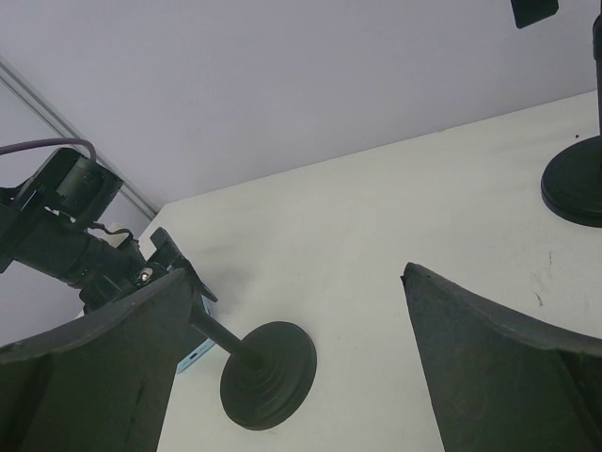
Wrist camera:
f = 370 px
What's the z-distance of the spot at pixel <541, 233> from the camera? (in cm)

About 33.6 cm.

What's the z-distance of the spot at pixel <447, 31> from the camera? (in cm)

About 43.5 cm.

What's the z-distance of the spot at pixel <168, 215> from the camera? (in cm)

About 87.4 cm.

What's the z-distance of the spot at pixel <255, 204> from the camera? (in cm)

About 67.1 cm.

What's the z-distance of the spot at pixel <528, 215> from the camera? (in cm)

About 35.6 cm.

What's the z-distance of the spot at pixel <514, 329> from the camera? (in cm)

About 8.2 cm.

